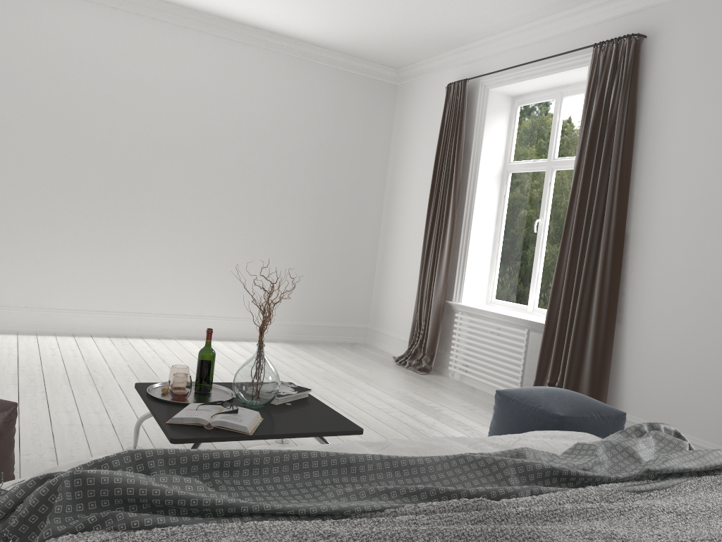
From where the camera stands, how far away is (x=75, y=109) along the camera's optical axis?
539 cm

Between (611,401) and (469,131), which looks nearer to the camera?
(611,401)

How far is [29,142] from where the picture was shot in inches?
207

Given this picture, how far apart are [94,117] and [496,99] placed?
3572 mm

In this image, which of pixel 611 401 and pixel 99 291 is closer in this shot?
pixel 611 401

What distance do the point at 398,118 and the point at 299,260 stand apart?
1.91 metres

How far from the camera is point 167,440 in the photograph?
3.15 m

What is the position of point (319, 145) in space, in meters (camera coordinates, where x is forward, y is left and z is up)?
(6.52, 0.44, 1.31)

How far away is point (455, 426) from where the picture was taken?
4051mm

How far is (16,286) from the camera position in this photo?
5.31m

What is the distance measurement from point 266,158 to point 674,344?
4.08 m

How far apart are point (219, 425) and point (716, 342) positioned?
9.33 feet

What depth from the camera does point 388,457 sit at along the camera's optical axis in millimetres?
1481

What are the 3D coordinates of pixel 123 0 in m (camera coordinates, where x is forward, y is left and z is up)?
(5.47, 2.08, 2.36)

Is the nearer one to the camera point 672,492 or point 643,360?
point 672,492

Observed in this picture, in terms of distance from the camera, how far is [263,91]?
6179mm

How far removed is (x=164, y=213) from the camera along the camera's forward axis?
19.1 ft

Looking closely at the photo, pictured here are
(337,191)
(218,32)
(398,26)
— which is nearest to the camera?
(398,26)

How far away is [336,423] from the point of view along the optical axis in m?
2.72

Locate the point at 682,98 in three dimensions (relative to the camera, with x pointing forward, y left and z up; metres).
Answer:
(3.90, -2.01, 1.08)

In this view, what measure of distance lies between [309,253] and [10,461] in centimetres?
448

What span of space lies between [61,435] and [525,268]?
12.7ft

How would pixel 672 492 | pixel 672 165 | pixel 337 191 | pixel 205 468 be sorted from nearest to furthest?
1. pixel 205 468
2. pixel 672 492
3. pixel 672 165
4. pixel 337 191
